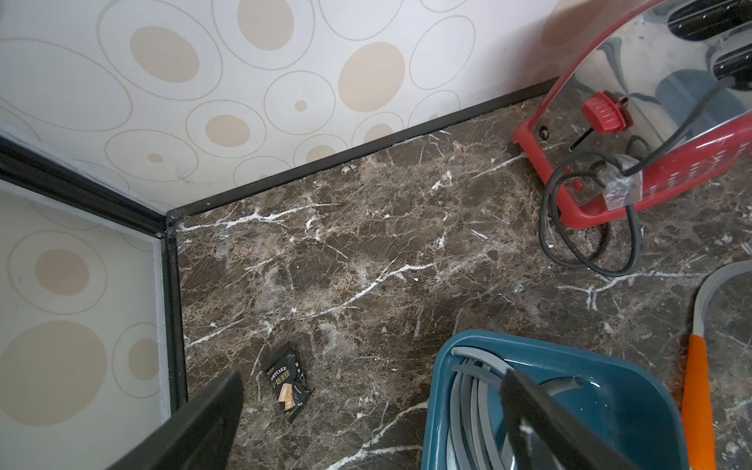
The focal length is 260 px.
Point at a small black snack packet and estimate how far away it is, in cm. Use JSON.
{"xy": [283, 371], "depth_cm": 35.0}
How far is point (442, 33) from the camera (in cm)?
36.6
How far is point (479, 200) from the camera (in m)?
0.423
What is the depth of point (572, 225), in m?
0.379
